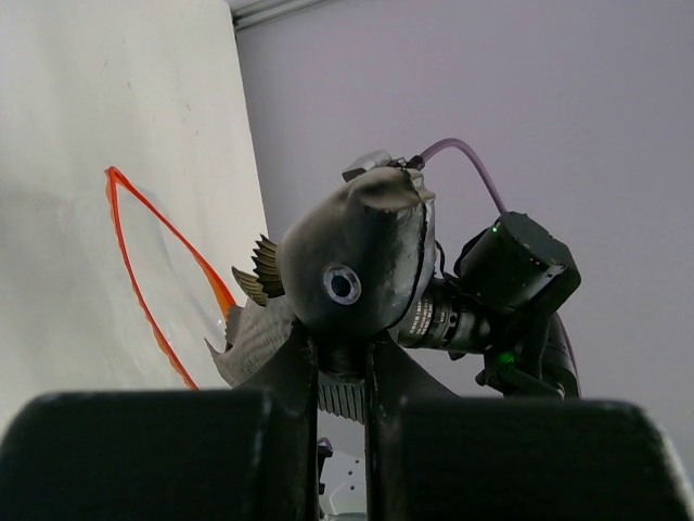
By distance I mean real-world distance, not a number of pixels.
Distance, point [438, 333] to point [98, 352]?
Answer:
13.4 in
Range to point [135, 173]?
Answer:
19.6 in
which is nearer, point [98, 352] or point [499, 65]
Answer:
point [98, 352]
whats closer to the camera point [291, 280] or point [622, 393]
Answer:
point [291, 280]
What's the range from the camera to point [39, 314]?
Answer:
14.6 in
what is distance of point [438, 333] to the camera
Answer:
11.7 in
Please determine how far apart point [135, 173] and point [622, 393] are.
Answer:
32.7 in
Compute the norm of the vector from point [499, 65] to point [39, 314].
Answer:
28.8 in
